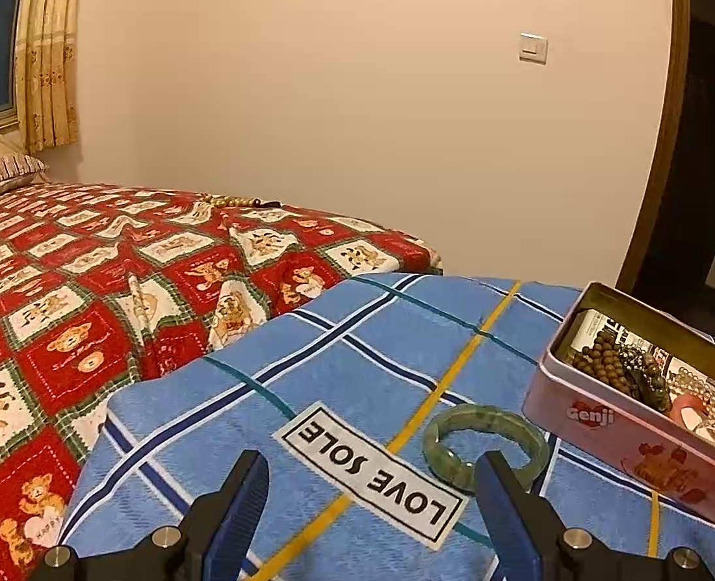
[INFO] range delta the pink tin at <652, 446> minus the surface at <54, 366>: -6 centimeters
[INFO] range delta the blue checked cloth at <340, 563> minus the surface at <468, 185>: -114 centimeters
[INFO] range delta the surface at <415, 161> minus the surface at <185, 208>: 73 centimeters
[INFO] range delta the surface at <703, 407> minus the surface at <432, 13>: -87 centimeters
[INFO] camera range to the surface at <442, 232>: 138 centimeters
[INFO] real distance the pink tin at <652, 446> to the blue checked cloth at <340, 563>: 18 centimeters
